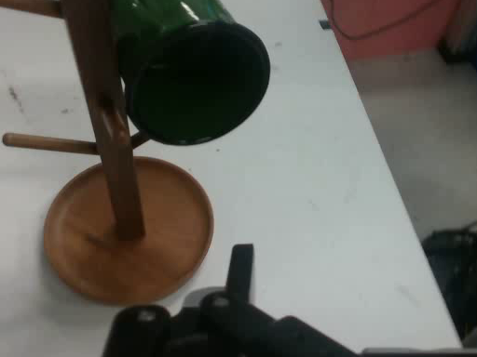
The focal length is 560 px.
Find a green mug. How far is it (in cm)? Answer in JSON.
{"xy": [194, 68], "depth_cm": 39.5}
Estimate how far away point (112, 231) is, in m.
0.52
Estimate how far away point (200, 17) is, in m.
0.31
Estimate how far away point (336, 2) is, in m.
1.28
